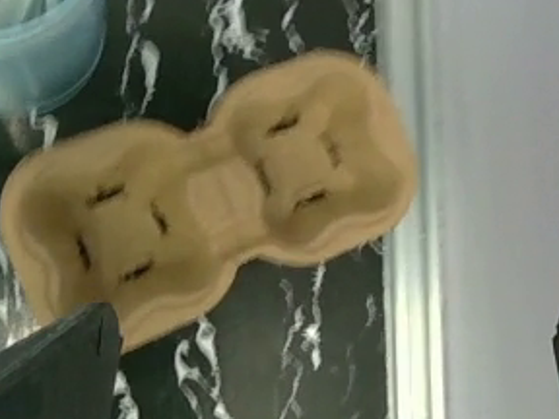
(1) Where along the depth axis is the spot at pixel (486, 78), counting from the camera? Roughly is fine. Answer in a sentence.
Solution: That's 478 millimetres.
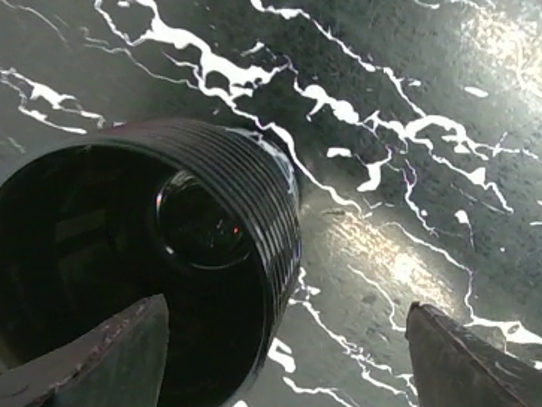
(2) Where along the depth axis is the spot at pixel (487, 129), counting from the camera? Roughly is fine. Answer in a sentence.
Solution: That's 271 millimetres.
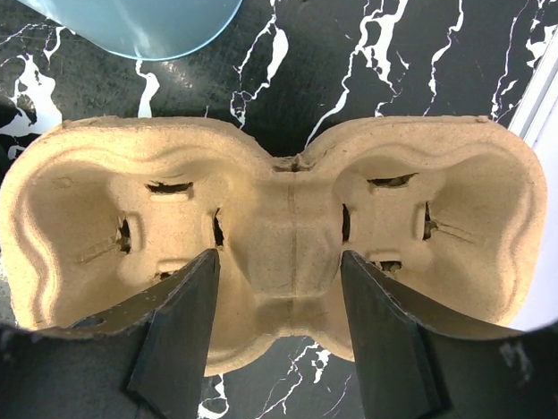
(3) Where along the depth axis is the spot at pixel (199, 209), counting from the camera? Roughly is fine. Answer in a sentence.
Solution: That's 168 millimetres.
